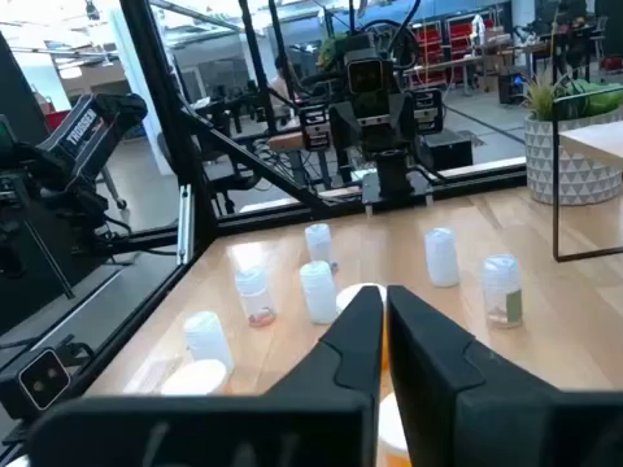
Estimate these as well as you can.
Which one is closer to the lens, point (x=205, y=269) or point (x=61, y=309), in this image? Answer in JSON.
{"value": "point (x=205, y=269)"}
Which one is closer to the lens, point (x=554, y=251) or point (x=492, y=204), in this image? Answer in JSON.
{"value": "point (x=554, y=251)"}
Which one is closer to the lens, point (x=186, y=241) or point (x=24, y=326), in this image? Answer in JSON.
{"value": "point (x=186, y=241)"}
